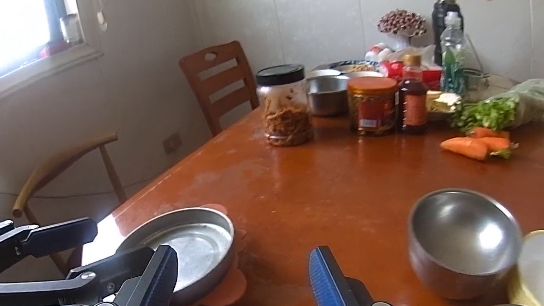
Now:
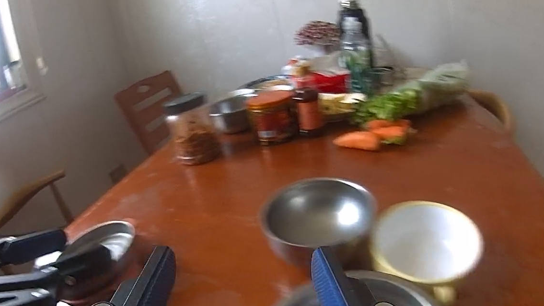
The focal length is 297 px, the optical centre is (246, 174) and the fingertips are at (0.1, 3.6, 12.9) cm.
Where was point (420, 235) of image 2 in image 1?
[542, 265]
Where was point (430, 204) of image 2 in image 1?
out of view
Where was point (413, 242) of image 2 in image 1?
[537, 273]
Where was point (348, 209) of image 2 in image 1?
[491, 229]
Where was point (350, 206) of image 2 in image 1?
[493, 227]
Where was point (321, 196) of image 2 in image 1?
[464, 210]
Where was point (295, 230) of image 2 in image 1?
[439, 246]
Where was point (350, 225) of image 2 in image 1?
[494, 248]
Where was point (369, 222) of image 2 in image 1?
[514, 248]
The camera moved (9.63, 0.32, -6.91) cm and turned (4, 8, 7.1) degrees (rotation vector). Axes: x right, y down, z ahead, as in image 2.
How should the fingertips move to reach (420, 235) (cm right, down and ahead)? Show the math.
Same point in image 1: (542, 265)
Lens distortion: too large to triangulate
Depth by eye ≈ 27.7 cm
Right of the camera ≈ 18.9 cm
Down from the camera ≈ 6.6 cm
From the fingertips = (right, down, depth) − fingertips = (18.9, 6.6, 27.7) − (0.1, 3.6, 12.9) = (18.8, 3.0, 14.8) cm
Is that point where the fingertips would close? no
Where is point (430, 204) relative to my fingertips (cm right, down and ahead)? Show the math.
Same point in image 1: out of view, so can't triangulate
Depth by eye ≈ 27.5 cm
Right of the camera ≈ 20.0 cm
Down from the camera ≈ 3.3 cm
From the fingertips = (right, down, depth) − fingertips = (20.0, 3.3, 27.5) − (0.1, 3.6, 12.9) = (19.9, -0.3, 14.6) cm
Is that point where the fingertips would close? no
